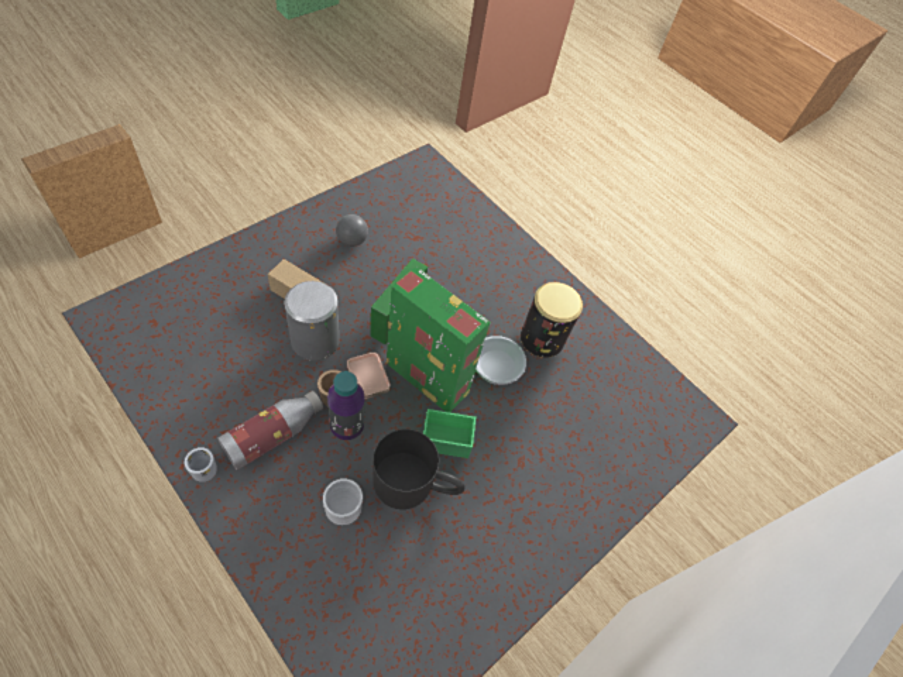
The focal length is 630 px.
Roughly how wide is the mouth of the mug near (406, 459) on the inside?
3.3 inches

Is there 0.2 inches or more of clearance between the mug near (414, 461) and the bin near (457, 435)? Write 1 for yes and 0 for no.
1

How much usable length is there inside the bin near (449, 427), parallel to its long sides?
2.6 inches

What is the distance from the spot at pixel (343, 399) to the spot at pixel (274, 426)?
4.4 inches

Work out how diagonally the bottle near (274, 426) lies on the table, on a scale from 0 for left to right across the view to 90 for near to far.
39 degrees

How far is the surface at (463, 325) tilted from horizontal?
0 degrees

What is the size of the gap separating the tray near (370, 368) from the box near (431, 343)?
0.3 inches

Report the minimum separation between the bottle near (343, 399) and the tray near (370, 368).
0.8 inches

